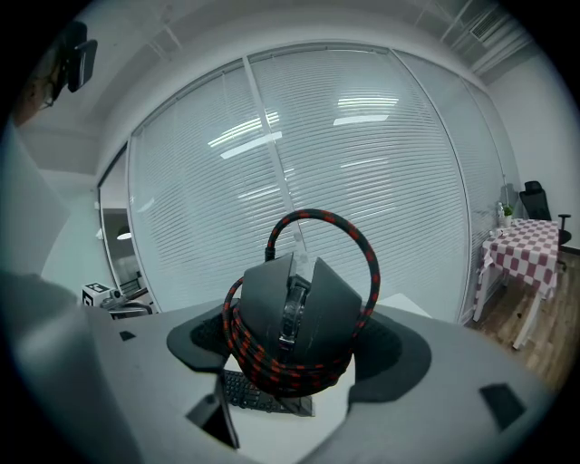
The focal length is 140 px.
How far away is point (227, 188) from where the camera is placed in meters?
0.640

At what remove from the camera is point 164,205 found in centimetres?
67.9

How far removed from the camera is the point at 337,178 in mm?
597

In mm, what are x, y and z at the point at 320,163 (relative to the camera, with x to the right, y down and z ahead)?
(138, -318, 597)

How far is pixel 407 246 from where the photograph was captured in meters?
0.600

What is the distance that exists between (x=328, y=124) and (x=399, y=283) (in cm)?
92.6

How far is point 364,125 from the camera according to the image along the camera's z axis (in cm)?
56.7

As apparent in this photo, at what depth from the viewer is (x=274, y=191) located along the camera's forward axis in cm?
62.4

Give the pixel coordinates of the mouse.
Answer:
[294,318]

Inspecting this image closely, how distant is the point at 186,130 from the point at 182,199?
1.570ft

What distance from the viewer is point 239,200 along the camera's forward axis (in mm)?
640

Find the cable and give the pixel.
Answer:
(372, 264)

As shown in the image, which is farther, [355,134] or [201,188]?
[201,188]

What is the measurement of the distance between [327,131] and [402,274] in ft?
2.791

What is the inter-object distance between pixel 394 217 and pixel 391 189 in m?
0.139

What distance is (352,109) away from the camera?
22.17 inches

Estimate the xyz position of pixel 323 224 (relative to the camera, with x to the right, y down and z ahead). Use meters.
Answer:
(0.150, -0.031, 0.610)
